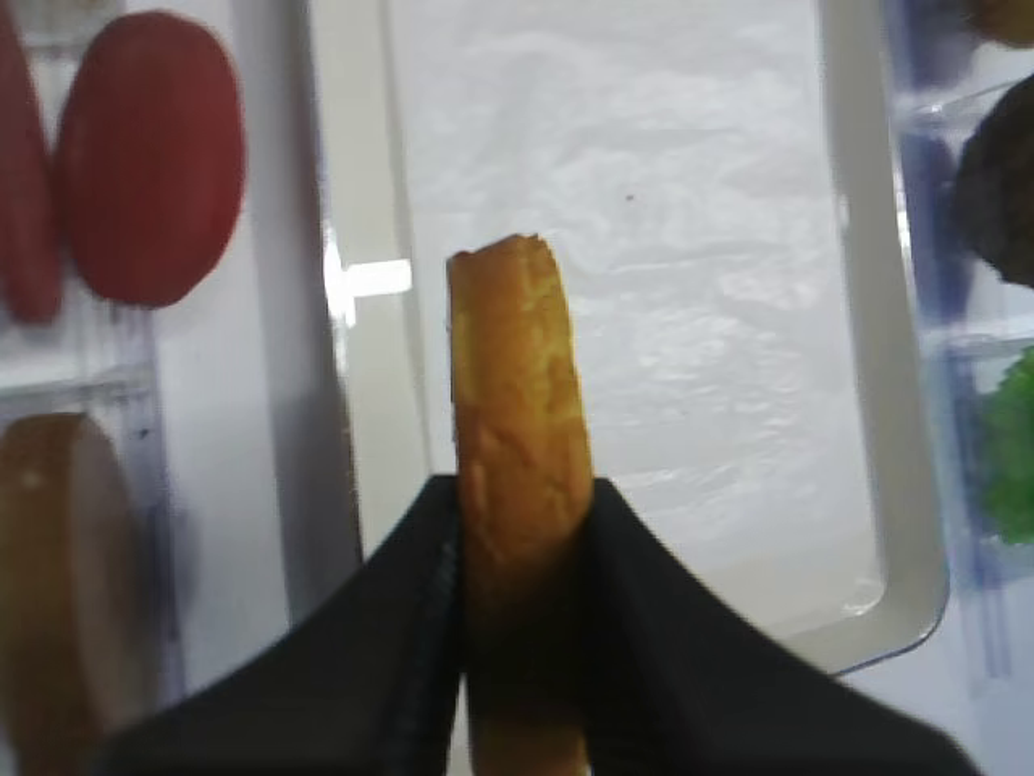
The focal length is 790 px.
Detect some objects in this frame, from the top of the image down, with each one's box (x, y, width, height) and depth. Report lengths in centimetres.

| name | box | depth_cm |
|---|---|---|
| white plastic tray | [312, 0, 635, 671] | 34.1 |
| clear plastic container | [884, 0, 150, 685] | 39.7 |
| clear plastic container | [0, 0, 183, 706] | 25.6 |
| red oval food | [0, 2, 63, 321] | 20.0 |
| red oval food | [55, 11, 191, 296] | 21.0 |
| dark brown patty | [952, 76, 82, 212] | 36.8 |

